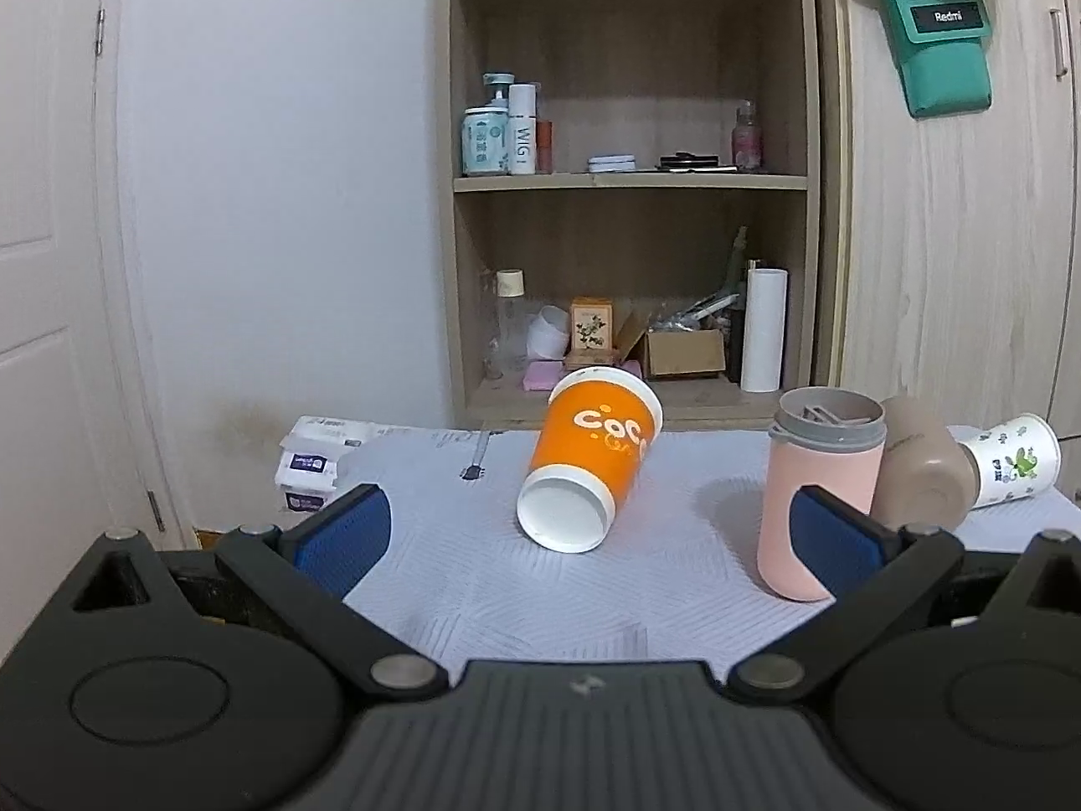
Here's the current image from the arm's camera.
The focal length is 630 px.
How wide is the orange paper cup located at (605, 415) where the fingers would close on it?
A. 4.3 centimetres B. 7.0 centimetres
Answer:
B
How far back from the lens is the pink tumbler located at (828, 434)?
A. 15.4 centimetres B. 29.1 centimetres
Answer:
B
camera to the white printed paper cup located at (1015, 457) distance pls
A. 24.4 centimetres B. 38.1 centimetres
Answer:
B
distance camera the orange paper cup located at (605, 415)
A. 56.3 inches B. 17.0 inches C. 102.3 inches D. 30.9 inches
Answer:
B
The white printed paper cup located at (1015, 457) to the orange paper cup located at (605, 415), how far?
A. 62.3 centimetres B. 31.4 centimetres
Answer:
B
